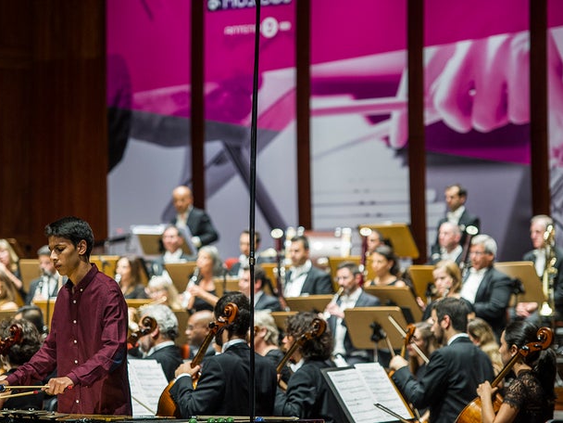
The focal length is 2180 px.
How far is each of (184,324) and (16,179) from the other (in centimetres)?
884

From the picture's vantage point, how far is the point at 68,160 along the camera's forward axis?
23.9 meters

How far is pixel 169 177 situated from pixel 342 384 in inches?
552

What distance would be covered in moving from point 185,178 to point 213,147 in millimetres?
507

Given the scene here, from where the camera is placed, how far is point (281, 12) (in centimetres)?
2281

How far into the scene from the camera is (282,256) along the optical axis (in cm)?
1902

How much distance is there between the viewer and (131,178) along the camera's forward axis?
78.8 feet

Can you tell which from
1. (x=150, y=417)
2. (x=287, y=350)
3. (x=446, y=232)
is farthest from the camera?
(x=446, y=232)

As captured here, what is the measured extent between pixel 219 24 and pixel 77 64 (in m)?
1.66

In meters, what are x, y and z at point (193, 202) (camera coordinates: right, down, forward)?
(-0.95, -0.09, 23.49)

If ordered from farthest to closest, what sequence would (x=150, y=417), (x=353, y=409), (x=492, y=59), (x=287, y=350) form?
(x=492, y=59)
(x=287, y=350)
(x=353, y=409)
(x=150, y=417)

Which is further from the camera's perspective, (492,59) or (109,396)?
(492,59)

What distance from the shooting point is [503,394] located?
371 inches

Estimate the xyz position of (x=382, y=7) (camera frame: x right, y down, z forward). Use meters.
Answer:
(1.03, -2.07, 22.18)

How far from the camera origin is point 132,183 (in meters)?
24.0

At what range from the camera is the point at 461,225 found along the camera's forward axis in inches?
719

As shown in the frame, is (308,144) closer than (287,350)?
No

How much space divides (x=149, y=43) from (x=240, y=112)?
1438 mm

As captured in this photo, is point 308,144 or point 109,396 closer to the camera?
point 109,396

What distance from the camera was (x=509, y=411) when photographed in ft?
29.7

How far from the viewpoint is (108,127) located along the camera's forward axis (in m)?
24.1

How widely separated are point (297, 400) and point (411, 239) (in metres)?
7.73

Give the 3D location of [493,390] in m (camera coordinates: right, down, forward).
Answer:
(0.91, 0.77, 9.41)
